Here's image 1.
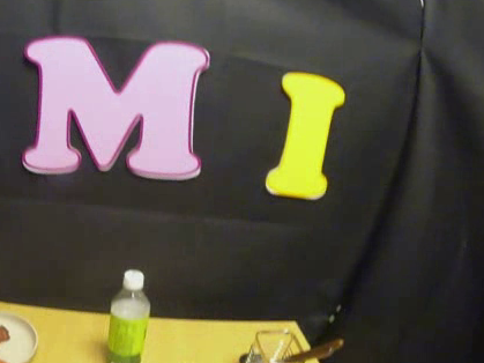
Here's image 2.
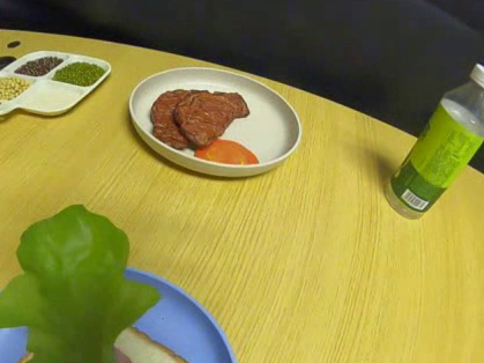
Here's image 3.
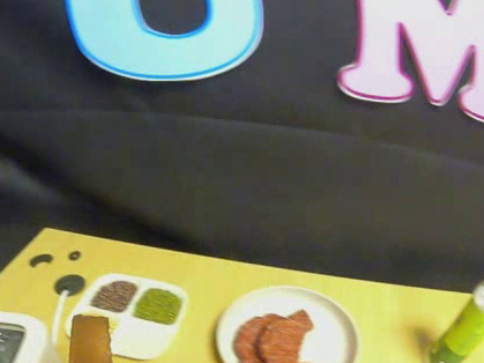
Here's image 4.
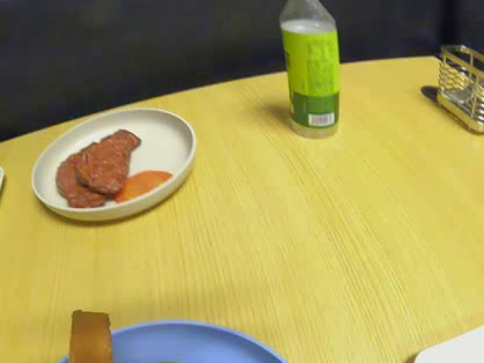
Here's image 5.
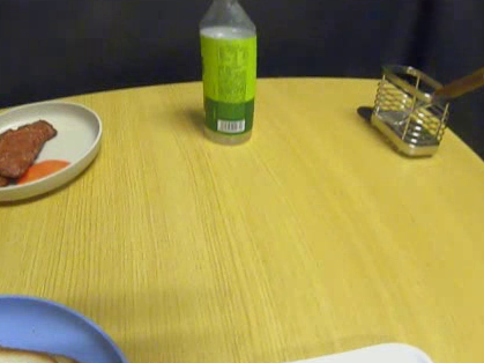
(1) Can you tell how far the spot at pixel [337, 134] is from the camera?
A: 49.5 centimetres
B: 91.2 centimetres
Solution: A
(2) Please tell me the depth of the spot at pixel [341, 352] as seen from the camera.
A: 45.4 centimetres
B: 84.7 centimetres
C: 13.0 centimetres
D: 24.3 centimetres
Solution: D
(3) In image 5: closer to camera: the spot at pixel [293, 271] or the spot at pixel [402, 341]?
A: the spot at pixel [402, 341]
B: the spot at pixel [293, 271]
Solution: A
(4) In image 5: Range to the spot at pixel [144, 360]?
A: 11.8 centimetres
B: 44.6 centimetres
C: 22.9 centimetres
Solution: C
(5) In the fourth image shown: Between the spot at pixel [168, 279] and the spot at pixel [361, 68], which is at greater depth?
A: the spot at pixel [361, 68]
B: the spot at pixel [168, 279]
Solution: A
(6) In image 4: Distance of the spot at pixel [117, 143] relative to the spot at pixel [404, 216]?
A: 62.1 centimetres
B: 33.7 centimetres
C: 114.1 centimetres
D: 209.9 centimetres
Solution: B
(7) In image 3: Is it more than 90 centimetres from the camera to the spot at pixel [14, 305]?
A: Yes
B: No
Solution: B
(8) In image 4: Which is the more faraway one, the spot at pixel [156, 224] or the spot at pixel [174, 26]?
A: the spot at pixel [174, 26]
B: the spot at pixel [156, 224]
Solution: A
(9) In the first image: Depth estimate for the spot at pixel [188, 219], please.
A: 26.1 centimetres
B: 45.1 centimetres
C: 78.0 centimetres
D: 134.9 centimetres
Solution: C
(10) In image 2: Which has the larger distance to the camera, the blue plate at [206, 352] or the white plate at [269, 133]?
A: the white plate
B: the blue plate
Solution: A
